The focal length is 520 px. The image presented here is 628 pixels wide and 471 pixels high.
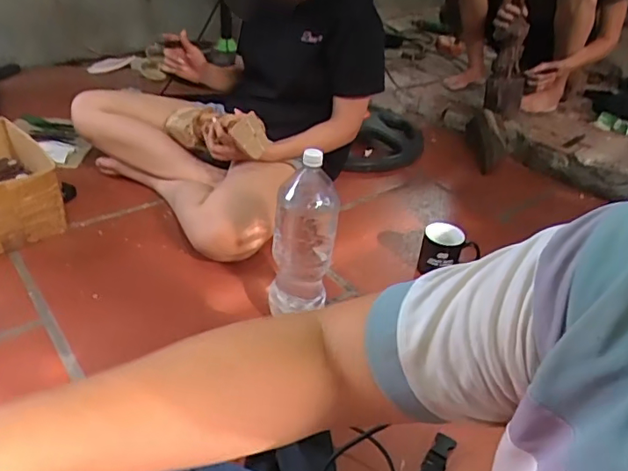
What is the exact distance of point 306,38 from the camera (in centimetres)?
118.4

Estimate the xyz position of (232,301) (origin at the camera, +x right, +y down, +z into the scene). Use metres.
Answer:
(-0.156, 0.126, 0.986)

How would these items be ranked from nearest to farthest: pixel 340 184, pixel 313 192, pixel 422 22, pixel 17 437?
pixel 17 437 → pixel 313 192 → pixel 340 184 → pixel 422 22

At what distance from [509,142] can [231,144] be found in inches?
34.06

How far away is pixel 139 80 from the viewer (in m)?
1.886

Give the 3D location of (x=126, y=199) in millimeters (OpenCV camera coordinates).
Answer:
(-469, -91, 1289)

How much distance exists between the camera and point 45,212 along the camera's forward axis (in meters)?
1.042

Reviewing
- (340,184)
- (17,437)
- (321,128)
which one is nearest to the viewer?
(17,437)

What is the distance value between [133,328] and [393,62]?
59.29 inches

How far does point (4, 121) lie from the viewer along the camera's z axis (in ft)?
3.905

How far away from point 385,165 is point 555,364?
4.154ft

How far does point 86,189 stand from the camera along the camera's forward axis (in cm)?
127.5

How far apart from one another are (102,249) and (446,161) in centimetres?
96.3

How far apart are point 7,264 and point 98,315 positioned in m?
0.264

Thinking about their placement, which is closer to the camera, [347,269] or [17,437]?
[17,437]

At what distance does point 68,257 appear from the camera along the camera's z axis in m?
1.016

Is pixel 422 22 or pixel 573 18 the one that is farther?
pixel 422 22

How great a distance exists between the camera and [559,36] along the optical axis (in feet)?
5.501

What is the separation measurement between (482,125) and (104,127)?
3.566ft

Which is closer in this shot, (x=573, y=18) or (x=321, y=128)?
(x=321, y=128)

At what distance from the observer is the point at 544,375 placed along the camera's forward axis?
0.239 meters

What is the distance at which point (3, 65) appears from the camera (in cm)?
185.2

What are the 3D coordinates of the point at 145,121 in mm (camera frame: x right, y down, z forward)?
(-405, -273, 1240)
